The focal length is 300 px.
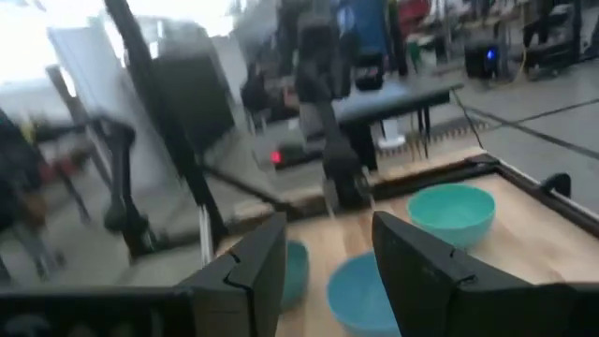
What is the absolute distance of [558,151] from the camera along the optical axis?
2426mm

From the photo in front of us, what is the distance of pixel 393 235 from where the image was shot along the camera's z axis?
0.296 ft

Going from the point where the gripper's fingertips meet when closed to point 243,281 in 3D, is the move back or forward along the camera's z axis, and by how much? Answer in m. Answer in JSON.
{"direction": "back", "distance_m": 0.049}

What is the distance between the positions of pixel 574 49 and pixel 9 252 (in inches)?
297.39

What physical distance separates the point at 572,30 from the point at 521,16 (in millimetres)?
696

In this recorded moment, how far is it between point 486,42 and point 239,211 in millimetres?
5461

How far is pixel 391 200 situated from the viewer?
0.767m

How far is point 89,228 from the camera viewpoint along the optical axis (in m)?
3.646

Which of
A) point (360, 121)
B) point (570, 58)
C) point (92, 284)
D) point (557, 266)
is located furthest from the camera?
point (570, 58)

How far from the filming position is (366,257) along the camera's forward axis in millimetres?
496

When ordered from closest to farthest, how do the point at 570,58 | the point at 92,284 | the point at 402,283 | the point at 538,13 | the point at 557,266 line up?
the point at 402,283 → the point at 557,266 → the point at 92,284 → the point at 570,58 → the point at 538,13

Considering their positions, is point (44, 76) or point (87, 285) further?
point (44, 76)

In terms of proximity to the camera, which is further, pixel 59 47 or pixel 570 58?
pixel 570 58

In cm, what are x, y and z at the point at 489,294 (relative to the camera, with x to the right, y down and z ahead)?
(3.4, 2.2, 5.4)

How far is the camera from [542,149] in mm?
2526

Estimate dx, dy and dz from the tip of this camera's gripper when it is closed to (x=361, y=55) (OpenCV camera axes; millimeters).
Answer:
(79, -186, 335)

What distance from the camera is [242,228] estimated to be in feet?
2.726

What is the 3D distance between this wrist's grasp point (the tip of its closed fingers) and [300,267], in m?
0.495

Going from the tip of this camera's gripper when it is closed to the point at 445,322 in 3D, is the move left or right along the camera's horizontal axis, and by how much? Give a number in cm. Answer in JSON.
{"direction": "right", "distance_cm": 2.1}

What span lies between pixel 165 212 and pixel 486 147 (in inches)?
135.98

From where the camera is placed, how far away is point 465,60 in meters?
5.087

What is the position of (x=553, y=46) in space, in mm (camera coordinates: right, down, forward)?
(3552, -1737, 4212)

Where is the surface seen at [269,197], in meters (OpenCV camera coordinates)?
(-0.081, 0.071, 0.780)

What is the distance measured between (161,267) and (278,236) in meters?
0.838

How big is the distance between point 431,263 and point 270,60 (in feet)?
1.410

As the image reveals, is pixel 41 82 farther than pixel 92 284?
Yes

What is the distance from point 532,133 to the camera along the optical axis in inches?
111.93
